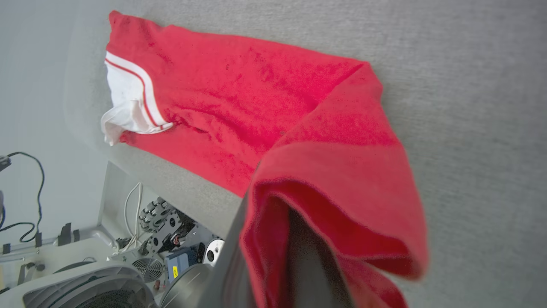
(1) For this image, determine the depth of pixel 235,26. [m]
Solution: 0.214 m
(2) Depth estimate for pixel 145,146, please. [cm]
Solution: 29.5 cm
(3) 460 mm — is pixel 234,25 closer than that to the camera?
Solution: yes
